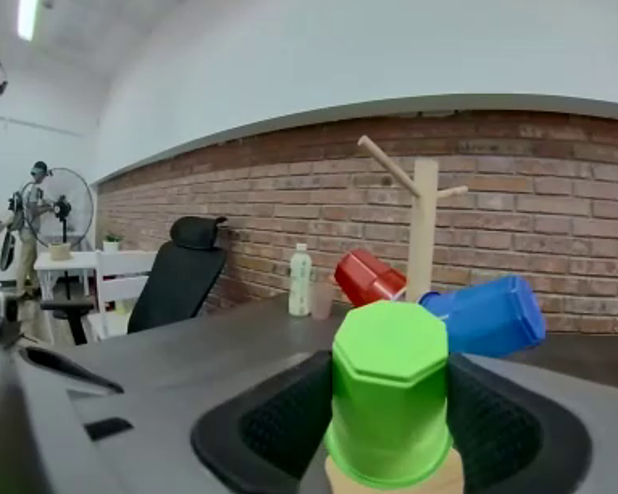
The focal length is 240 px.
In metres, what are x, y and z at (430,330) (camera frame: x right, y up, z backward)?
(0.049, -0.036, -0.090)

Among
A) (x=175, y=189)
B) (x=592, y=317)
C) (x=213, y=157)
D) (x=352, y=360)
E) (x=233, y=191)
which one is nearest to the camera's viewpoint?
(x=352, y=360)

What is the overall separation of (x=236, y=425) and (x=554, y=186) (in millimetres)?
839

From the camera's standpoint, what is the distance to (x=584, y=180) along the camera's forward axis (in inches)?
15.28

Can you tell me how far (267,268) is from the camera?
1.109 meters

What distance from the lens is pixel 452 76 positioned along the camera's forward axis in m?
0.504

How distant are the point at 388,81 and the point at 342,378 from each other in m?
0.796

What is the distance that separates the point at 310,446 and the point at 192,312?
3.265 ft

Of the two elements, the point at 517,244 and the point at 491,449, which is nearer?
the point at 491,449

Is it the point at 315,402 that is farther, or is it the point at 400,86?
the point at 400,86

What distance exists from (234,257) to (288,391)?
1.221m

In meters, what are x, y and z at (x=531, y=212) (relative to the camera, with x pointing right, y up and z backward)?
(0.627, 0.097, -0.498)

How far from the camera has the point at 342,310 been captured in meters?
0.810

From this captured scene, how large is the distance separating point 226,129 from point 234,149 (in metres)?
0.180

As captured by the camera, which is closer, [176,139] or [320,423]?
[320,423]

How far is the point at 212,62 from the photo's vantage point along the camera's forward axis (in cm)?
120.9

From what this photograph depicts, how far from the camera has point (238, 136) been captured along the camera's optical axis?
1.141m

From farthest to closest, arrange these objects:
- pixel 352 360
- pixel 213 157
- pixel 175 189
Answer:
pixel 175 189 → pixel 213 157 → pixel 352 360

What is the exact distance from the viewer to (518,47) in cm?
37.7

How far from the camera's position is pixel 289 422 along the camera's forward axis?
7.5cm

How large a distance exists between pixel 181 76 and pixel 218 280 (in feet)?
4.467

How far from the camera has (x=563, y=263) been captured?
1.454 feet

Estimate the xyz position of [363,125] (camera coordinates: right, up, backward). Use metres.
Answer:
(0.183, 0.450, -0.816)
